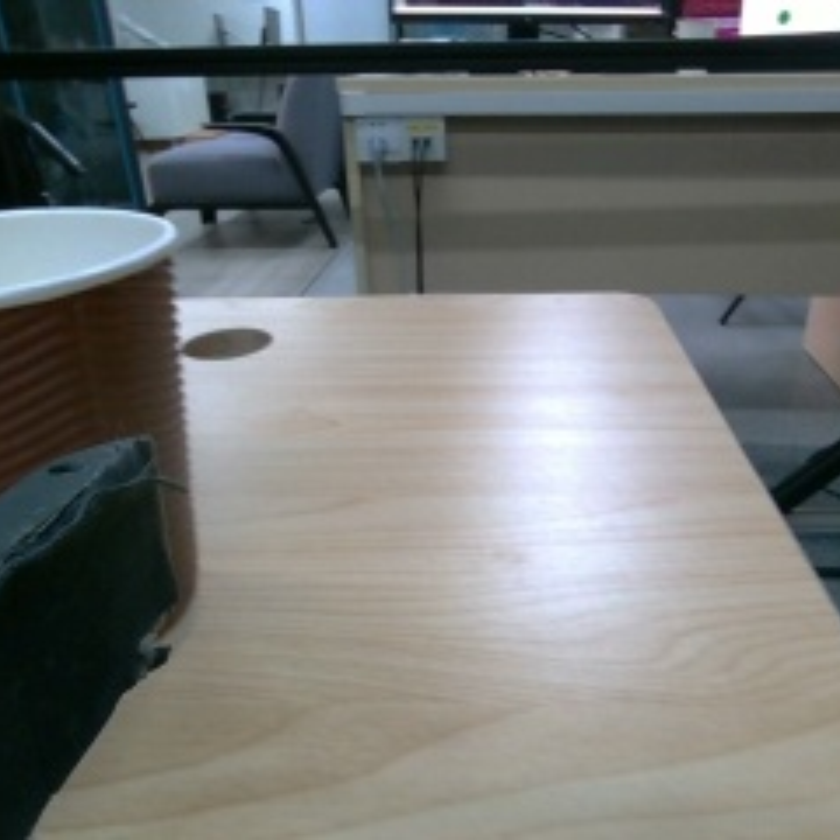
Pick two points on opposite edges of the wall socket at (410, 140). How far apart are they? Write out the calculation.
Actual size ≈ 16.2 cm
Endpoints: (358, 140), (442, 140)
Size in pixels = 442 − 358 = 84 px
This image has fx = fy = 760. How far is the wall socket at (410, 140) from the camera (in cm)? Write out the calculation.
Distance from the camera = focal length × actual size ÷ size in pixels = 760 × 16.2 ÷ 84 = 146.6 cm
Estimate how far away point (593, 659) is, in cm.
20.5
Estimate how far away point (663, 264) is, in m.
1.538
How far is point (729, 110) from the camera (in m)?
1.361
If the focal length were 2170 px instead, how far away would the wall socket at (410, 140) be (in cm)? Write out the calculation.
Distance from the camera = focal length × actual size ÷ size in pixels = 2170 × 16.2 ÷ 84 = 418.5 cm
